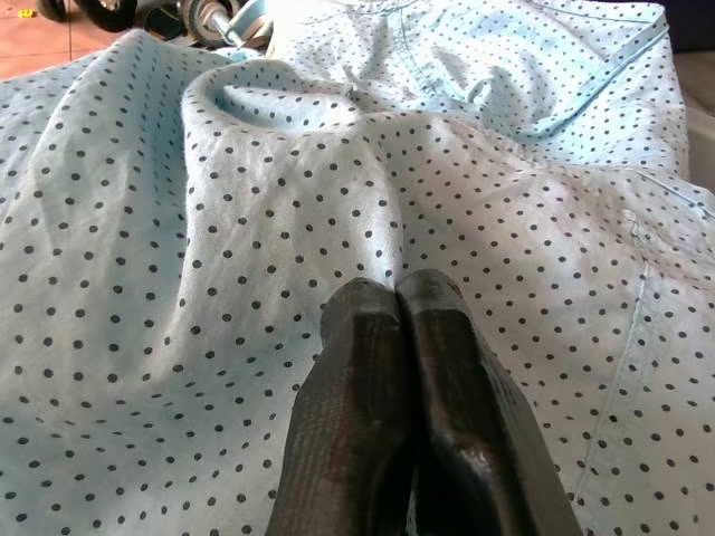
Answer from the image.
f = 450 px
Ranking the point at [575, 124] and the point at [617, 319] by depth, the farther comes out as the point at [575, 124].
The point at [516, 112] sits 0.220 m from the camera.
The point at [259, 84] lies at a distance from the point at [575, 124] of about 0.147 m.
